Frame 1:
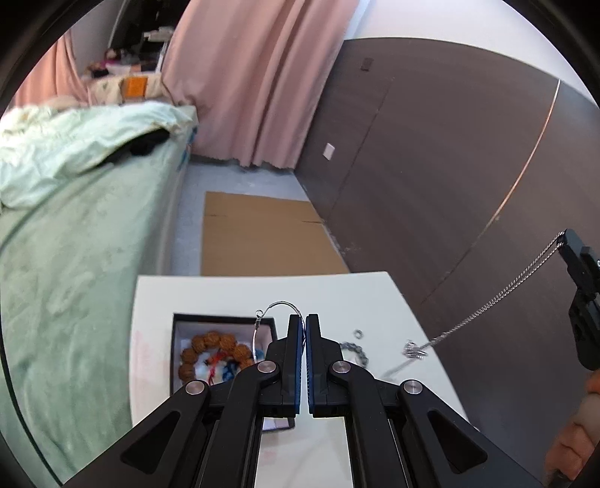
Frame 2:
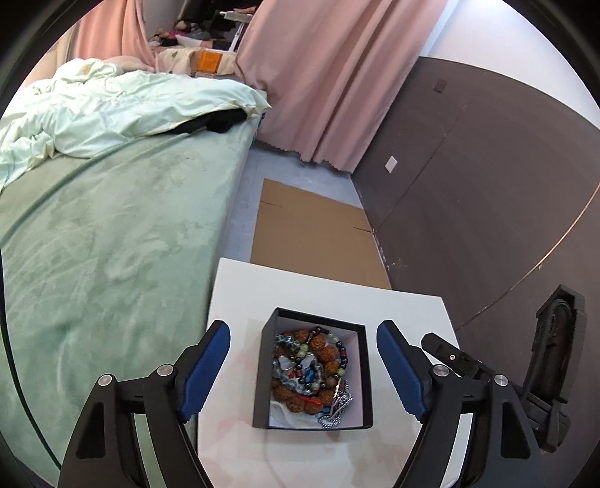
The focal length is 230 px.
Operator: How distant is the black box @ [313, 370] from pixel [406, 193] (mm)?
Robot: Approximately 1131 millimetres
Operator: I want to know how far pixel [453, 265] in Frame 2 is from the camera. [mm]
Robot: Approximately 759 millimetres
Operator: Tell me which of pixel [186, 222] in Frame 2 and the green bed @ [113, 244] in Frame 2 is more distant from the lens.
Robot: Pixel [186, 222] in Frame 2
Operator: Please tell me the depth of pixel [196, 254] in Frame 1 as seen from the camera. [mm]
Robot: Approximately 895 millimetres
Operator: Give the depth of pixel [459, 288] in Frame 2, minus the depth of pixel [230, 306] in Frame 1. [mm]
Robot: 420 millimetres
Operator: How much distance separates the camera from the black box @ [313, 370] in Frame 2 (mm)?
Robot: Approximately 225 millimetres
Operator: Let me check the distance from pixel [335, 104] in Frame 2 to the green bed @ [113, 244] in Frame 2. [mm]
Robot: Approximately 1446 millimetres
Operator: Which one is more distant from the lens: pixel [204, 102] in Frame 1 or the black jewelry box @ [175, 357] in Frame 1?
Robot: Pixel [204, 102] in Frame 1
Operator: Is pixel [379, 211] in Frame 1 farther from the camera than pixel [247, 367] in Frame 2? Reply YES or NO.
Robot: YES
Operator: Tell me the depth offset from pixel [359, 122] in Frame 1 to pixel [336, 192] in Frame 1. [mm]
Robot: Approximately 205 millimetres
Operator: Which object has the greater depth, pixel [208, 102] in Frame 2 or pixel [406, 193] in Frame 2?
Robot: Pixel [406, 193] in Frame 2
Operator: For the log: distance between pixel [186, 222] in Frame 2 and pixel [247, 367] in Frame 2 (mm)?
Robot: Approximately 231 millimetres
